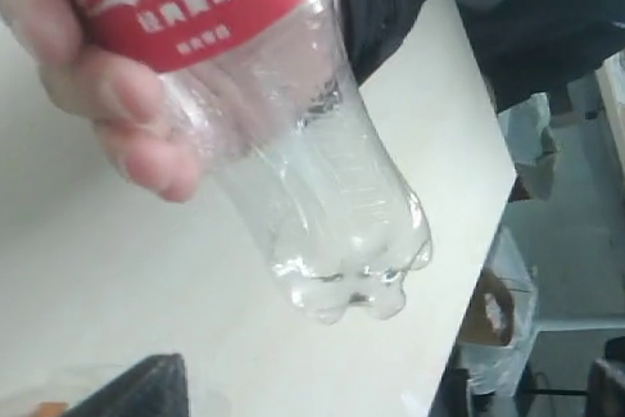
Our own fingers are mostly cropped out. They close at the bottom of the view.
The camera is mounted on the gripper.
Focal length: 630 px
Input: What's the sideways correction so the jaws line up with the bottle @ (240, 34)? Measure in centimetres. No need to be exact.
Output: 4 cm to the left
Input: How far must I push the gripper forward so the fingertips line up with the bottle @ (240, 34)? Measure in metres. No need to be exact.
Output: about 0.05 m
